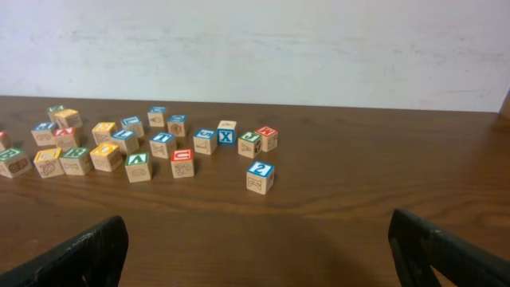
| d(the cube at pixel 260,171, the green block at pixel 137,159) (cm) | 17.6 |
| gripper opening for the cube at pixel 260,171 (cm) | 3.6 |
